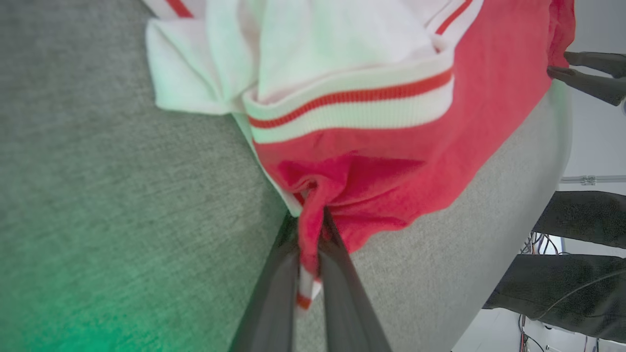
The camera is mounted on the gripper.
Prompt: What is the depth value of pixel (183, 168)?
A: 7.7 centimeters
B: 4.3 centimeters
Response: A

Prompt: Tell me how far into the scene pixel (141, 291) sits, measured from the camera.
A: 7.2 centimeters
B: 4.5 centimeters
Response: A

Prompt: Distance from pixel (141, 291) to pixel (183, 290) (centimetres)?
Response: 1.2 centimeters

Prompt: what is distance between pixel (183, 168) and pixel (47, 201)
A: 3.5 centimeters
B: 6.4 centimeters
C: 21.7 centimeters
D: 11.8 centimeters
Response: A

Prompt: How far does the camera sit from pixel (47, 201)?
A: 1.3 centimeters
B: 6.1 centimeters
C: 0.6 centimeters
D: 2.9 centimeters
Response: B

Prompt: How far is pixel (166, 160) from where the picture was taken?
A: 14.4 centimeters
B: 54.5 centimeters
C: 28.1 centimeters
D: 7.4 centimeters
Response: D

